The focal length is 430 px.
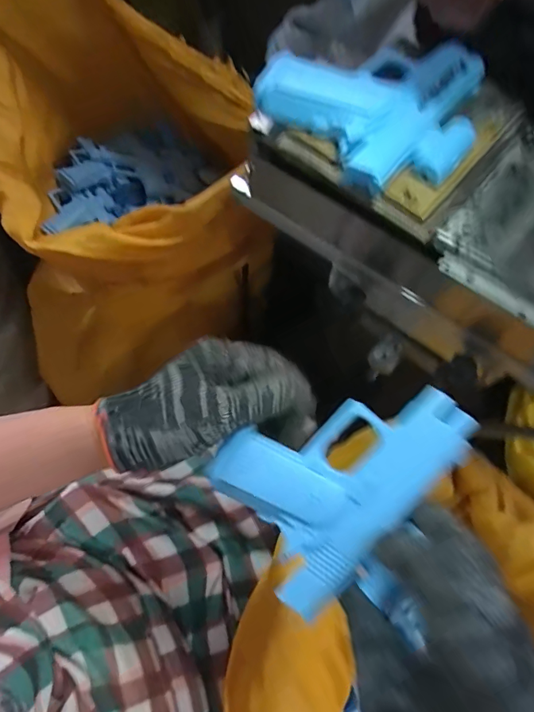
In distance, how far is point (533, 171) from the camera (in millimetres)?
288

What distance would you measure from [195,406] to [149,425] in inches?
1.11

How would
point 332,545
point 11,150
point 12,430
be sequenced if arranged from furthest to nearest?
point 11,150 → point 12,430 → point 332,545

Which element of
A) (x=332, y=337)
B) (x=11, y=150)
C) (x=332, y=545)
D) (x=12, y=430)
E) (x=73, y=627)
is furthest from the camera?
(x=332, y=337)

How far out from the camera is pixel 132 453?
0.249 meters

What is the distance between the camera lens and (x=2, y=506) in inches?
11.13

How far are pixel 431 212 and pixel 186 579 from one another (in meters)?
0.386

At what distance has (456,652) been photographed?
0.567ft

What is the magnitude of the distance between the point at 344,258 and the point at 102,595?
1.093ft

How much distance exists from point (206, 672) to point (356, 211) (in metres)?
0.398

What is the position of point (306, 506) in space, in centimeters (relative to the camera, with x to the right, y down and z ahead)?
(2.2, 8.5, 24.3)

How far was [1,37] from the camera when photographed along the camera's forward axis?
0.616 metres

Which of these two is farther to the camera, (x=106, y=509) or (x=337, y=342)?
(x=337, y=342)

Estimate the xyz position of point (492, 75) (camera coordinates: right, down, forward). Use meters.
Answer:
(0.161, -0.200, 0.308)

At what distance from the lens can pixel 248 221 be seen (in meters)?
0.532

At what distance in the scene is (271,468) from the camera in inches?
10.07

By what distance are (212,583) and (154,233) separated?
37.1cm

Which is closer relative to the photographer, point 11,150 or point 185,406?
point 185,406

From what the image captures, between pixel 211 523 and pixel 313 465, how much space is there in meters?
0.230

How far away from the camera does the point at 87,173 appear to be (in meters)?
0.755

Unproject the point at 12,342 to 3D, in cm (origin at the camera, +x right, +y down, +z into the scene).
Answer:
(-57.5, -3.1, 97.6)

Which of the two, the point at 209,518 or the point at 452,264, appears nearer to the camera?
the point at 452,264

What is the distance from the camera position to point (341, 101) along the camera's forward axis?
0.259 m
